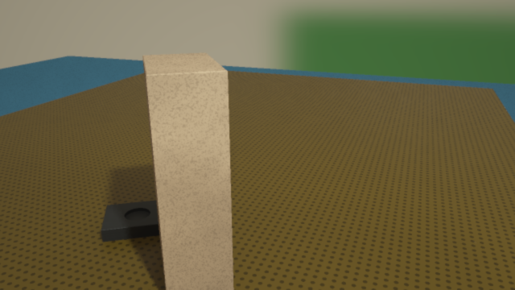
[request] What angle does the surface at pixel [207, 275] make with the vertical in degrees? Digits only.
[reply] 0
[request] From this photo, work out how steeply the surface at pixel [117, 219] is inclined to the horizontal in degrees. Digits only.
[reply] 0
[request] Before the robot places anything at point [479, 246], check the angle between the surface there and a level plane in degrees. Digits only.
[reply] 0
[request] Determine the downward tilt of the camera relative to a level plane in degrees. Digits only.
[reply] 20
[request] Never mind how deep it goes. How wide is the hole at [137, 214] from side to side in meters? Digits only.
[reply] 0.031
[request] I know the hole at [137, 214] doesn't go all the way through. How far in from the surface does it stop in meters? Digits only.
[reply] 0.004
